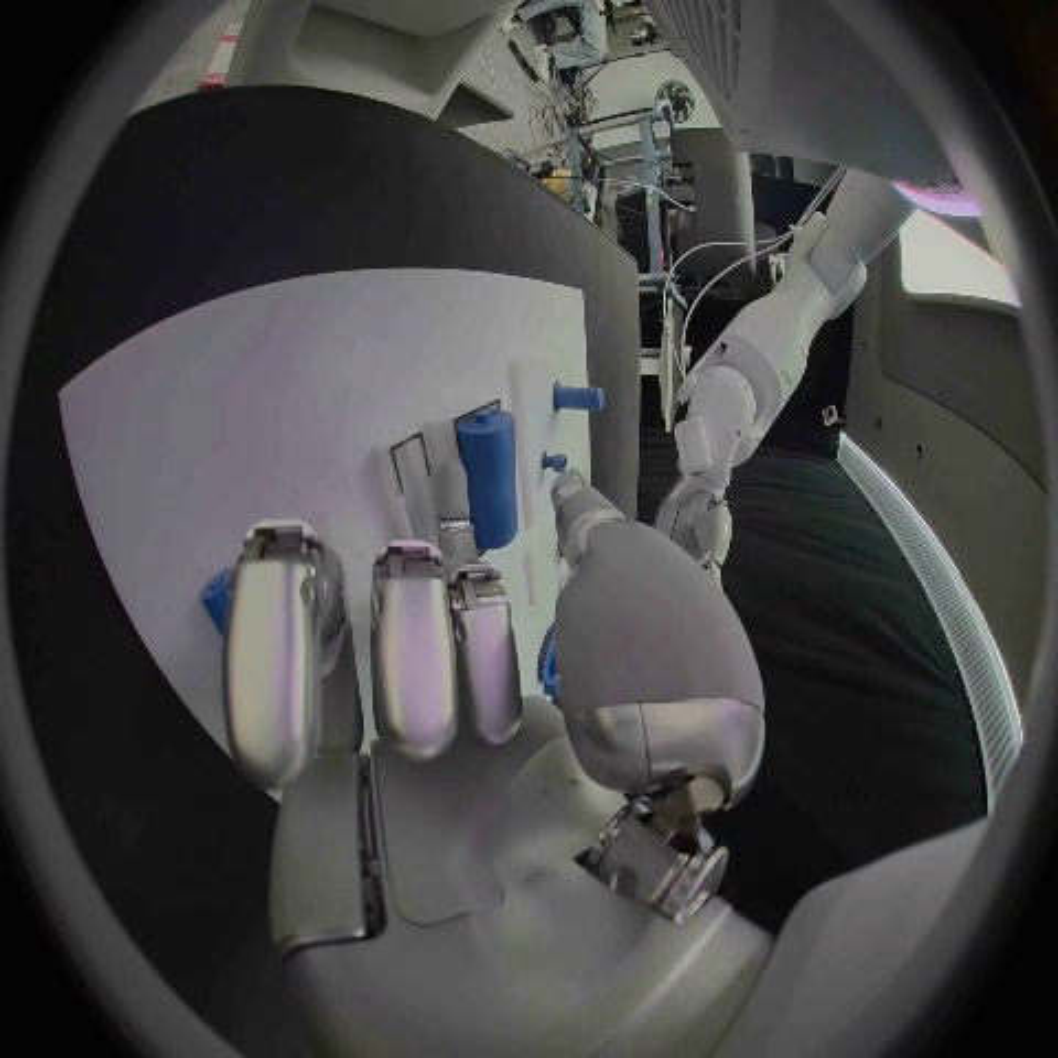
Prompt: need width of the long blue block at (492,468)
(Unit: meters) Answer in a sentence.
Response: Side to side, the width of the long blue block at (492,468) is about 0.026 meters.

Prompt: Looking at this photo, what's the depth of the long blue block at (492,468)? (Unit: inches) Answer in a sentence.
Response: Relative to the camera, the long blue block at (492,468) sits at a depth of 6.0 inches.

